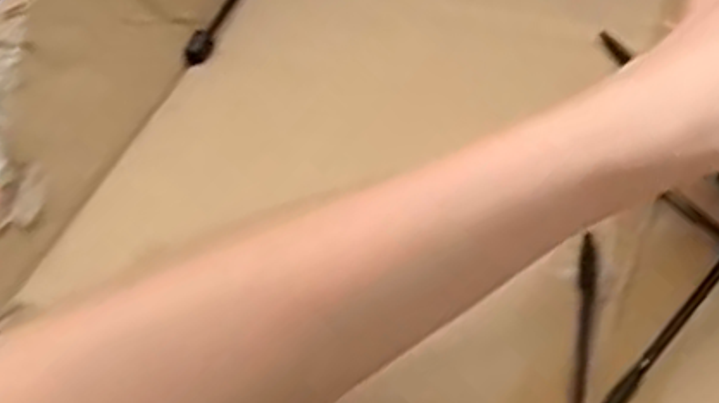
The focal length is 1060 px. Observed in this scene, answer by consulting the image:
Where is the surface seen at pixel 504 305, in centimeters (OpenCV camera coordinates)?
(4.9, 3.5, 35.7)

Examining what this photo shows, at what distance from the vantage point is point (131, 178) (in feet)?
1.430

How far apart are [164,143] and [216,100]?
1.18 inches

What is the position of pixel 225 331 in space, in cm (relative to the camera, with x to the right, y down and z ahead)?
(-3.2, 3.1, 25.5)

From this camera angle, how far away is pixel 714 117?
0.270m

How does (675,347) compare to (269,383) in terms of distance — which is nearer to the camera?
(269,383)

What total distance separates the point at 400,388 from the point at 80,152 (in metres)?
0.170

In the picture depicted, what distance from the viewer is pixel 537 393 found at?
334mm

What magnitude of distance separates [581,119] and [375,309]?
71 millimetres

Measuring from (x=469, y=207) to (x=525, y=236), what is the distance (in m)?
0.018

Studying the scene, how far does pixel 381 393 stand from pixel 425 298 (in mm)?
86

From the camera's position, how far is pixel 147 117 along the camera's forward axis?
0.454 metres

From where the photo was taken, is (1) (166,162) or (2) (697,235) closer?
(2) (697,235)

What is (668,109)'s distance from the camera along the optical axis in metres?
0.270

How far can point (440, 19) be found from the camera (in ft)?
1.562

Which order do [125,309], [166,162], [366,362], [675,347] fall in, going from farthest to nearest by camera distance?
1. [166,162]
2. [675,347]
3. [366,362]
4. [125,309]

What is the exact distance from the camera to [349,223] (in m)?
0.260

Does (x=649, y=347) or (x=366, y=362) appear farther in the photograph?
(x=649, y=347)

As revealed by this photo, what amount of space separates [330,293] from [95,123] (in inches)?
8.31

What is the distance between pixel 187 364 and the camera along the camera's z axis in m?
0.253

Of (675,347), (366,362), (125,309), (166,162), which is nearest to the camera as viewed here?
(125,309)

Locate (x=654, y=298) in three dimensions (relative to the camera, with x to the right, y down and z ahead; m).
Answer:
(0.097, 0.032, 0.346)

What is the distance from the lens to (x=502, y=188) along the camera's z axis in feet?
0.865
